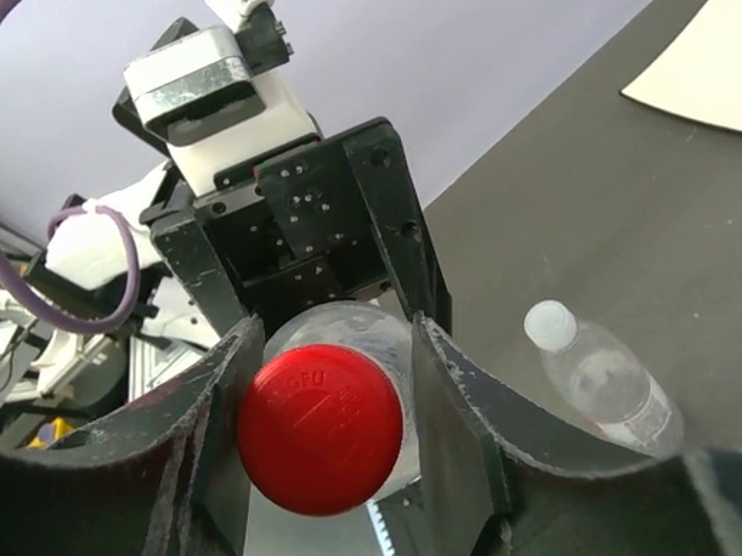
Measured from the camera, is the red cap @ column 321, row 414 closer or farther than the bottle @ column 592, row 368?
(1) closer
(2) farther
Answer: (1)
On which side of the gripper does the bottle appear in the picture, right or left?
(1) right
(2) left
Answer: (1)
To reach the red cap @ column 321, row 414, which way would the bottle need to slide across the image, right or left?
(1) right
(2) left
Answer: (2)
